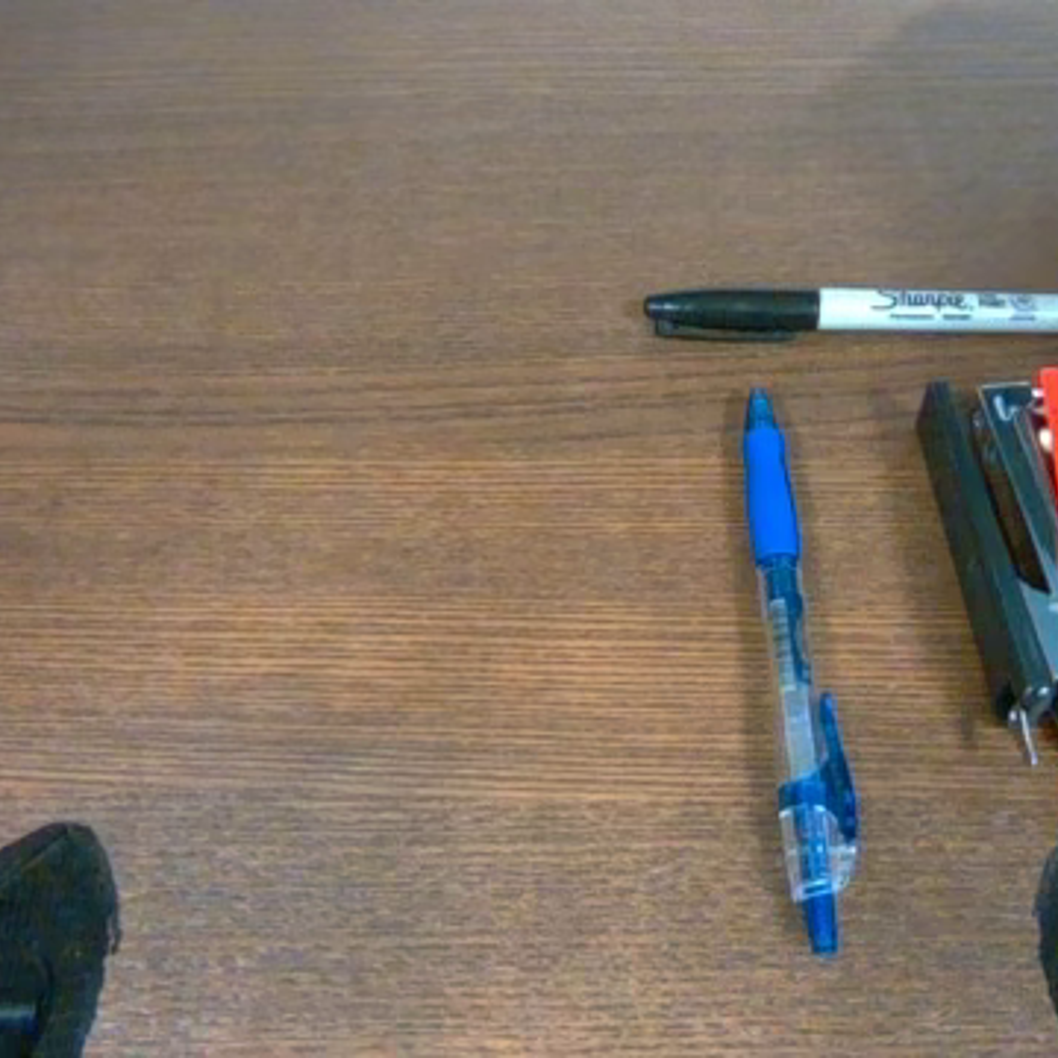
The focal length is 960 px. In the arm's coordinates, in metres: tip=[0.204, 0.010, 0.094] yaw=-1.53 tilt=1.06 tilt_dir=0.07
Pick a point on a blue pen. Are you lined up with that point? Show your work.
Blue pen: pixel (815, 780)
Where the gripper would land if lowered straight down: (607, 1024)
Gap right in the image ≈ 0.045 m
Gap up in the image ≈ 0.045 m
Image right, in the arm's axes = (cos(yaw), sin(yaw)) = (cos(-1.53), sin(-1.53)) = (0.041, -0.999)
Image up, in the arm's axes = (-sin(yaw), cos(yaw)) = (0.999, 0.041)
Move = gap right × image right + gap up × image up = 0.045 × (0.041, -0.999) + 0.045 × (0.999, 0.041) = (0.047, -0.043) m
Goal = tip + move = (0.204, 0.010) + (0.047, -0.043) = (0.251, -0.033) m
Length of the move = √(0.047² + (-0.043)²) = 0.064 m
Lined up (within 0.02 m)? 0.064 ≥ 0.02, so no
